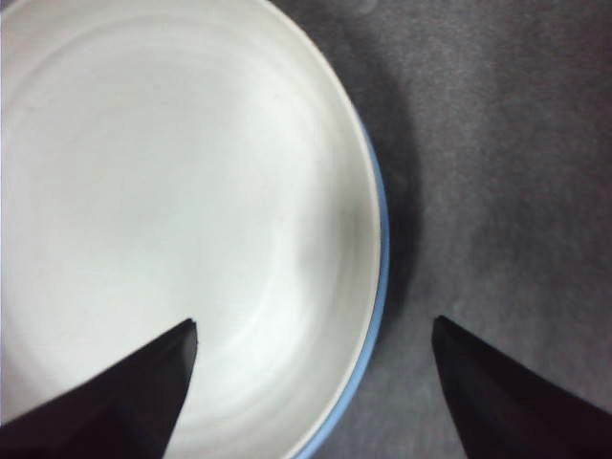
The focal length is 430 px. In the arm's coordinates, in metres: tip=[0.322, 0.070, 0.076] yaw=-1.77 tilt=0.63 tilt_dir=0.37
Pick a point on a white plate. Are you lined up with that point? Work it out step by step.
White plate: at (173, 211)
Spot straight below the gripper: (349, 324)
Error right in the picture ≈ -0.085 m
Error up in the picture ≈ 0.046 m
Picture right, in the arm's axes = (cos(yaw), sin(yaw)) = (cos(-1.77), sin(-1.77)) = (-0.198, -0.980)
Picture up, in the arm's axes = (-sin(yaw), cos(yaw)) = (0.980, -0.198)
Move = error right * picture right + error up * picture up = -0.085 * (-0.198, -0.980) + 0.046 * (0.980, -0.198) = (0.062, 0.074) m
Target = tip + move = (0.322, 0.070) + (0.062, 0.074) = (0.384, 0.144) m
Length of the move = sqrt(0.062^2 + 0.074^2) = 0.097 m
Lined up (within 0.02 m)? 0.097 >= 0.02, so no
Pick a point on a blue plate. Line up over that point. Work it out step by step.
Blue plate: at (382, 249)
Spot straight below the gripper: (349, 324)
Error right in the picture ≈ 0.012 m
Error up in the picture ≈ 0.027 m
Picture right, in the arm's axes = (cos(yaw), sin(yaw)) = (cos(-1.77), sin(-1.77)) = (-0.198, -0.980)
Picture up, in the arm's axes = (-sin(yaw), cos(yaw)) = (0.980, -0.198)
Move = error right * picture right + error up * picture up = 0.012 * (-0.198, -0.980) + 0.027 * (0.980, -0.198) = (0.024, -0.017) m
Target = tip + move = (0.322, 0.070) + (0.024, -0.017) = (0.346, 0.053) m
Length of the move = sqrt(0.024^2 + (-0.017)^2) = 0.029 m
Lined up already (within 0.02 m)? 0.029 >= 0.02, so no
